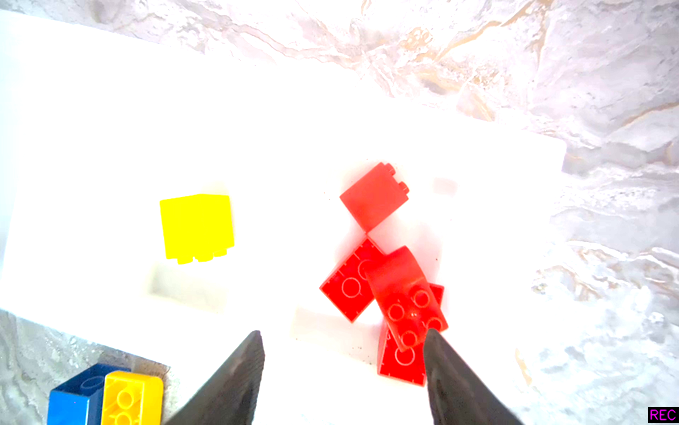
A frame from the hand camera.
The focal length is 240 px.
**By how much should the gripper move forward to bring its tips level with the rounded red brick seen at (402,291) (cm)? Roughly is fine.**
4

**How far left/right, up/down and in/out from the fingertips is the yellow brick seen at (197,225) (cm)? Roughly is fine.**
left 10, then up 1, then forward 7

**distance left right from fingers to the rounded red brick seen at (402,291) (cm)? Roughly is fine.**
right 4

